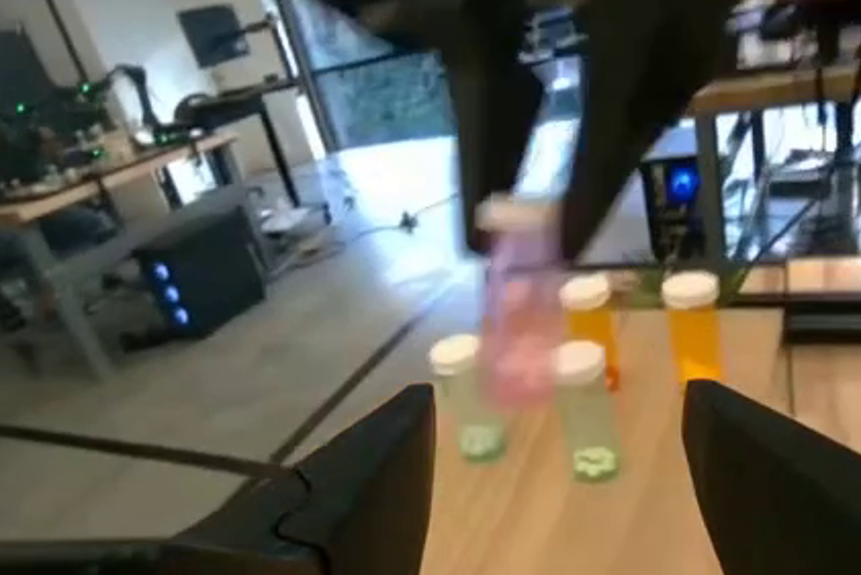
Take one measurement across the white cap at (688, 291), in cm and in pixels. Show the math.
Real span ≈ 2.6 cm
Edge pixels: (663, 291), (718, 291)
Span in pixels = 718 - 663 = 55 px
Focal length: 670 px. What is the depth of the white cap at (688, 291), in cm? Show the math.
Depth = focal length · real span / span in pixels = 670 · 2.6 / 55 = 31.7 cm
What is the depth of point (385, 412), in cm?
9.3
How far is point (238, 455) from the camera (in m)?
2.224
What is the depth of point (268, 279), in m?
3.695
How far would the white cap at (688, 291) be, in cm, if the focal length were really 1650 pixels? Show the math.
Depth = focal length · real span / span in pixels = 1650 · 2.6 / 55 = 78.0 cm
